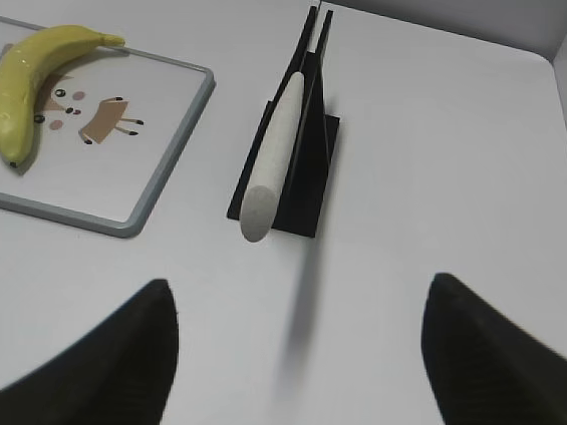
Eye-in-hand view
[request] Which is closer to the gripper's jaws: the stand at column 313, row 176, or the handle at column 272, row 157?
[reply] handle
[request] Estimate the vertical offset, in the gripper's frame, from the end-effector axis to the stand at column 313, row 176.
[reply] down 8.4 cm
